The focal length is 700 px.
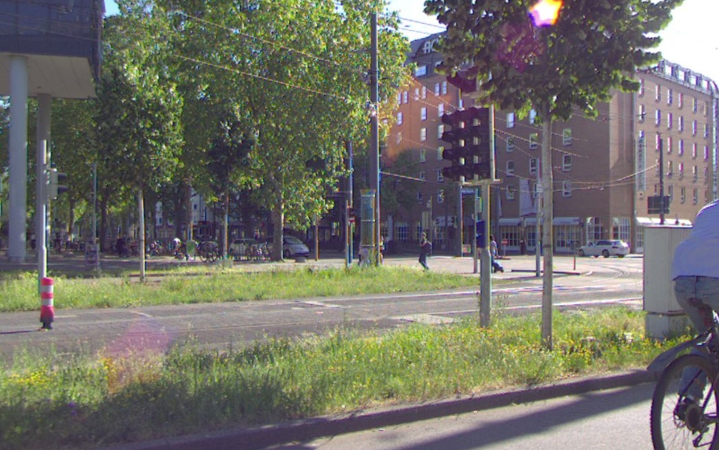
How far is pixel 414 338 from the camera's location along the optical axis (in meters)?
6.89

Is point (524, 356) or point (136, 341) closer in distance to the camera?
point (524, 356)

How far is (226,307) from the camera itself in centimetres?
1470

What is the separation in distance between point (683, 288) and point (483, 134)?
641 centimetres

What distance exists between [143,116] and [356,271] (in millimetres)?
9376

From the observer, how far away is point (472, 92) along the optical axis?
8.93 m

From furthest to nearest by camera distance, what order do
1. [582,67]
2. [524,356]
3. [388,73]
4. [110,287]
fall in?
[388,73] > [110,287] > [582,67] > [524,356]

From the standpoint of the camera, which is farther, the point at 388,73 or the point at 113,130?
the point at 388,73

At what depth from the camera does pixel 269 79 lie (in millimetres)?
36346

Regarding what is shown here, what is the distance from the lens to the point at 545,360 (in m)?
6.78

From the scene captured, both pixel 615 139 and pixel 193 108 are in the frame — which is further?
pixel 615 139

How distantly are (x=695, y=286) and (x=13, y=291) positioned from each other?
13.6 meters

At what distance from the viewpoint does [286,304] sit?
15216 mm

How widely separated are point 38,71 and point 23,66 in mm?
4203

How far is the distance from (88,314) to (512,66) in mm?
9092

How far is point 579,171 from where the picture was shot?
7825 centimetres

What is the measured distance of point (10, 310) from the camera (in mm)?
13317

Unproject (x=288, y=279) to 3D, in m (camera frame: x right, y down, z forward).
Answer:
(-2.14, 1.55, 20.83)

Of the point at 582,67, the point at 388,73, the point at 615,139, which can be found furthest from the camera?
the point at 615,139

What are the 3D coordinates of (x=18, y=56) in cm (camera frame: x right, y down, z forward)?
(-1677, -794, 3336)

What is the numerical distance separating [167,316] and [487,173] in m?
6.11

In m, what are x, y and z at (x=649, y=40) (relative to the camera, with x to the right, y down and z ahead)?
(2.97, -1.82, 7.48)

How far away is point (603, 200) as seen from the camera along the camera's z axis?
75833 mm
